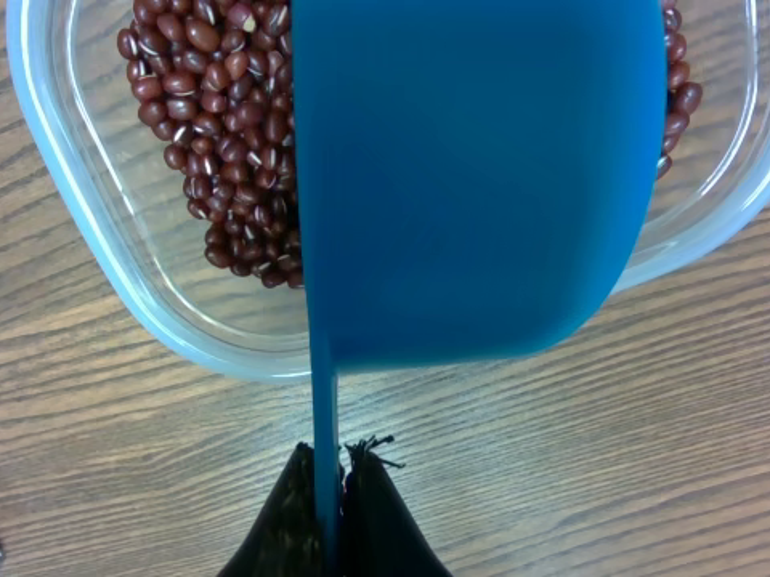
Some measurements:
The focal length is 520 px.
does the blue scoop fall within 2 in of gripper tips
Reply YES or NO.
NO
